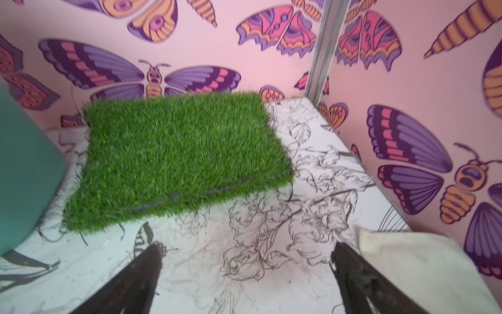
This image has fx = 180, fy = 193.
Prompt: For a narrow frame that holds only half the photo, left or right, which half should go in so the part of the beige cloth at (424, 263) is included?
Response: right

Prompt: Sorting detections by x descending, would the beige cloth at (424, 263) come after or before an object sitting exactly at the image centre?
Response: before

